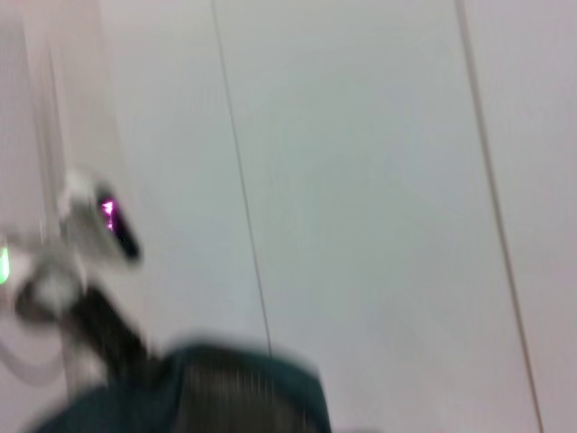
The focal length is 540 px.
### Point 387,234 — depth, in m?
0.606 metres

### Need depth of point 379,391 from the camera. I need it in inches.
24.7 inches

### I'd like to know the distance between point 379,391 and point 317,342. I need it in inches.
4.0 inches

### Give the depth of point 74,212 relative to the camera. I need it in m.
0.488 metres

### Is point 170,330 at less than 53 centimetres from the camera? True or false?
false

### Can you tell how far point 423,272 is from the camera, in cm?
57.8 centimetres

